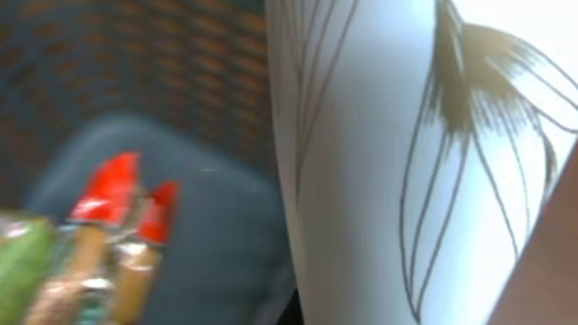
In camera coordinates, point (100, 25) has a depth of 43 cm.
Measured from the camera, point (235, 109) is 46 cm away.
From the viewpoint of this photo, point (12, 133) is 45 cm away.
The straight-line distance between point (12, 133) and point (100, 25) is 11 cm.
A string stretched from point (270, 301) to point (5, 222) would measure 22 cm.
Point (270, 301) lies at roughly 49 cm from the camera.
